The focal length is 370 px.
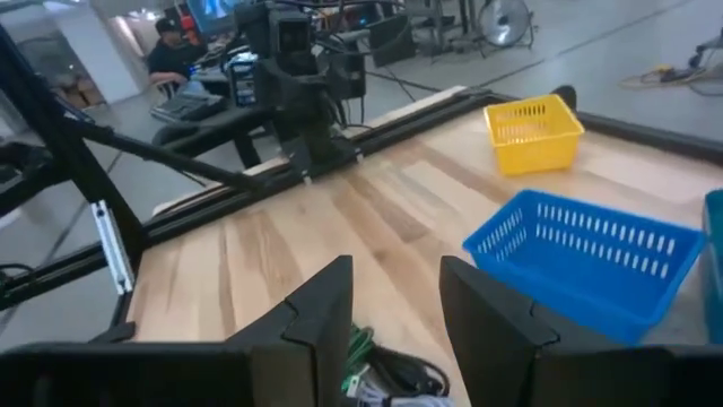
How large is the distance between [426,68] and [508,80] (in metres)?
1.084

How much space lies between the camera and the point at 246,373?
3.5cm

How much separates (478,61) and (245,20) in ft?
12.470

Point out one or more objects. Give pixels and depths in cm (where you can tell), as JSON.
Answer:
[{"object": "yellow basket", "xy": [531, 133]}, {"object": "small blue basket", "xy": [588, 260], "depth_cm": 35.9}]

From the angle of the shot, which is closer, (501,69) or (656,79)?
(656,79)

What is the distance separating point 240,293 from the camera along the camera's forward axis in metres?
0.465

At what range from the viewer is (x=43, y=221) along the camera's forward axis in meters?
2.881

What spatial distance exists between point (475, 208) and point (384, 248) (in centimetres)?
13.2

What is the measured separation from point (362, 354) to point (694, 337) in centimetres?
25.7

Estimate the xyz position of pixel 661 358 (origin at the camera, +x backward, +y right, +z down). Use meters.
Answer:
(-0.037, 0.031, 0.016)

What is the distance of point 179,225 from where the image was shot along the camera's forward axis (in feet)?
2.089

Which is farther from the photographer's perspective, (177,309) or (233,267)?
(233,267)

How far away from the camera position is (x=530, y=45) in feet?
12.505

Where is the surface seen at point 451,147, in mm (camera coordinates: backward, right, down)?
(-651, 158, -105)

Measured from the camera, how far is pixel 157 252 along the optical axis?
24.02 inches

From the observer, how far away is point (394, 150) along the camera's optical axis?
70.0 cm

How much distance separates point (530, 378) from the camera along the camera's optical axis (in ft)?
0.198

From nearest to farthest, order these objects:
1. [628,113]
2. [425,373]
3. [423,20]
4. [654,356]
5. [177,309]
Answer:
[654,356], [425,373], [177,309], [628,113], [423,20]
